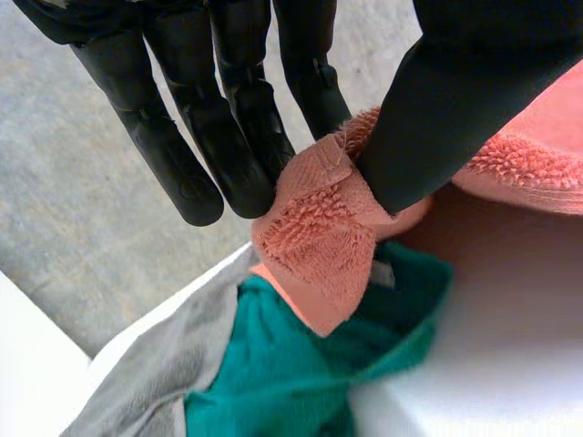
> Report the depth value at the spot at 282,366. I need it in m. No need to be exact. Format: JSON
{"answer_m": 0.27}
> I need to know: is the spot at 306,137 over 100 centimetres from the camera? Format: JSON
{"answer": false}
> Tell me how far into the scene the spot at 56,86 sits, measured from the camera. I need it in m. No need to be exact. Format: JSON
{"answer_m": 0.51}
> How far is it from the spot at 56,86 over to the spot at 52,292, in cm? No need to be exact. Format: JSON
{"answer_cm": 31}
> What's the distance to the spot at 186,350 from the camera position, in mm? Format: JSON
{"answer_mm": 313}
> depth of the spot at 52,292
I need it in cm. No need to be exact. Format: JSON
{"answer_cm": 56}
